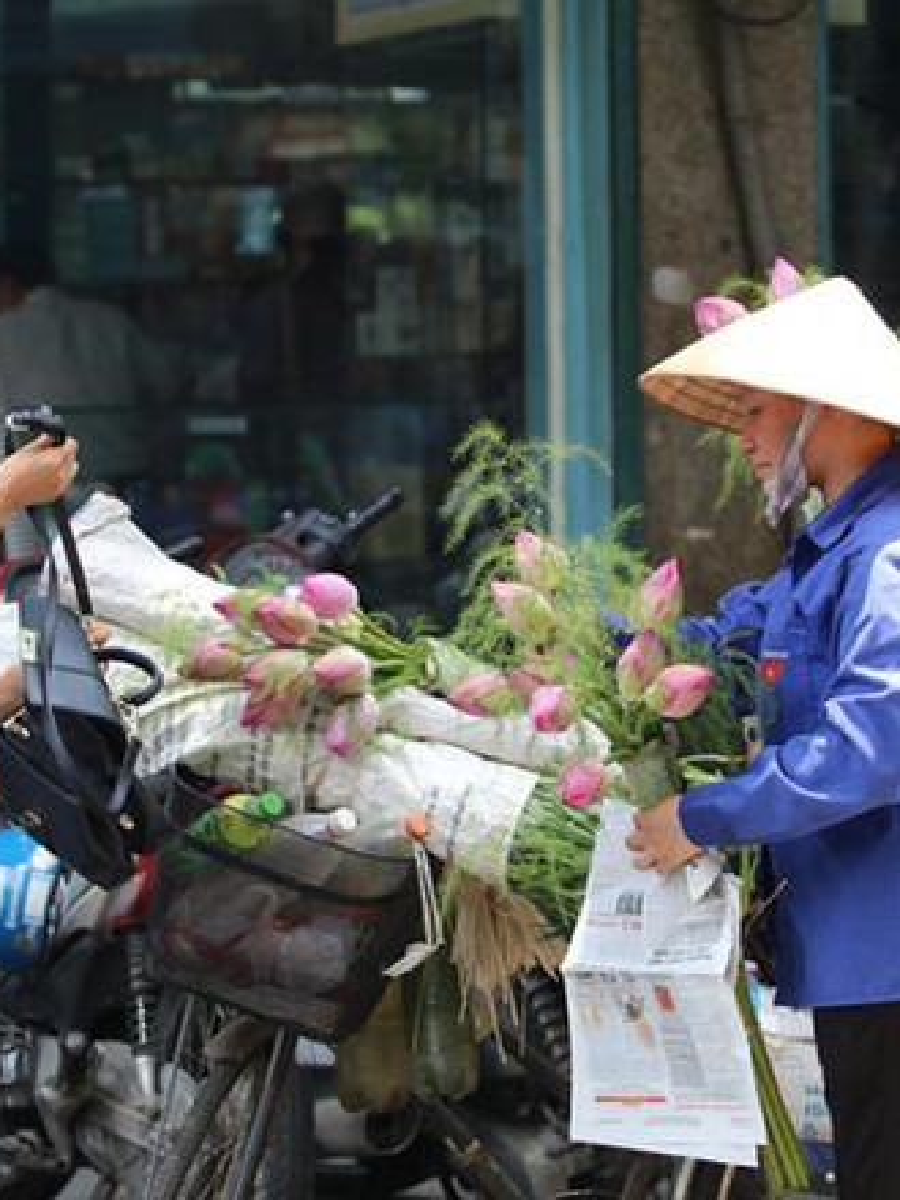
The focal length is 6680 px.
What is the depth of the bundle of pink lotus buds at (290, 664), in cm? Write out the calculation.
Edge pixels: (219, 600), (374, 734)
Real size ≈ 30.3 cm
Apparent size = √((374 - 219)² + (734 - 600)²) = 205 px
Depth = focal length · real size / apparent size = 6680 · 30.3 / 205 = 987.3 cm
